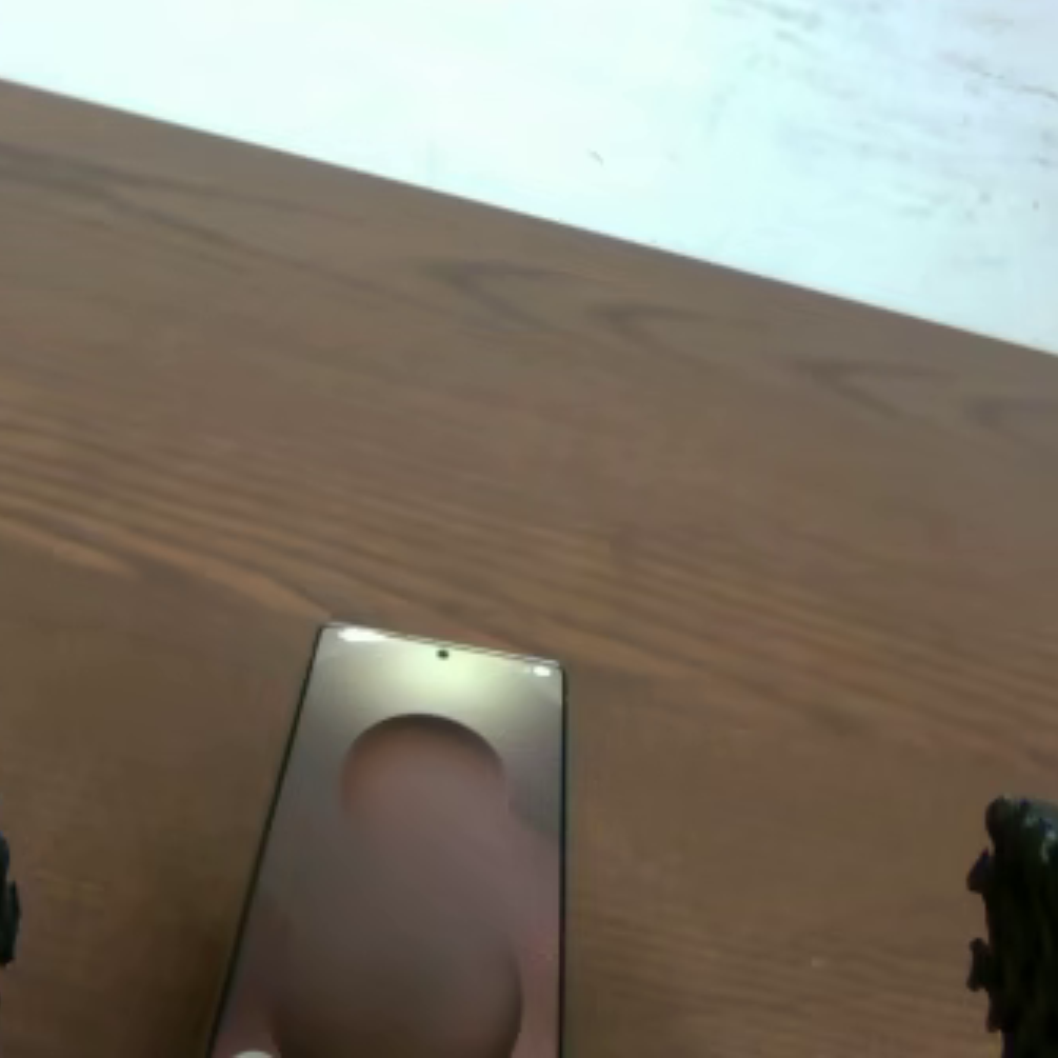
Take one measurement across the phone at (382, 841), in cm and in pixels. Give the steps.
Real size ≈ 7.8 cm
Opposite edges: (263, 841), (563, 841)
Size in pixels = 563 - 263 = 300 px
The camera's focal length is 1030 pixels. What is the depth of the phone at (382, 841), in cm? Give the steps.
Distance from the camera = focal length · real size / size in pixels = 1030 · 7.8 / 300 = 26.8 cm
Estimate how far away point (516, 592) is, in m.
0.354
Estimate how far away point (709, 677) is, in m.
0.345
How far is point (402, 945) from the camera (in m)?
0.248
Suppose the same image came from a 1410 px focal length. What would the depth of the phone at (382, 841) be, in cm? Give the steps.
Distance from the camera = focal length · real size / size in pixels = 1410 · 7.8 / 300 = 36.7 cm
